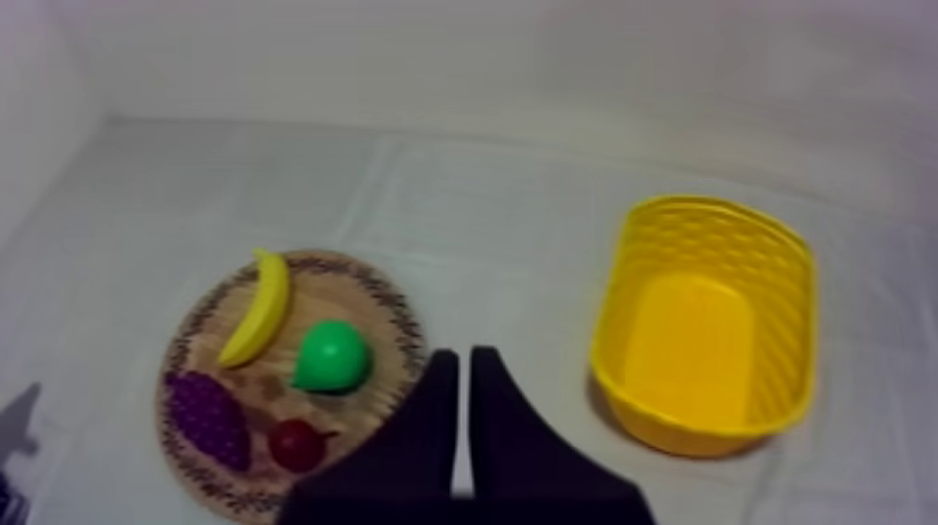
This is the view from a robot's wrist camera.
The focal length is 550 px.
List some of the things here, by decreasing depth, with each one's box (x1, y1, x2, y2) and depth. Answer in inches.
- round wooden board: [155, 251, 426, 525], 22.4 in
- yellow toy banana: [218, 249, 290, 367], 20.5 in
- yellow plastic basket: [590, 195, 815, 458], 19.3 in
- green toy fruit: [292, 320, 371, 392], 18.4 in
- purple toy grapes: [168, 371, 251, 472], 17.8 in
- red toy cherry: [268, 419, 336, 473], 17.1 in

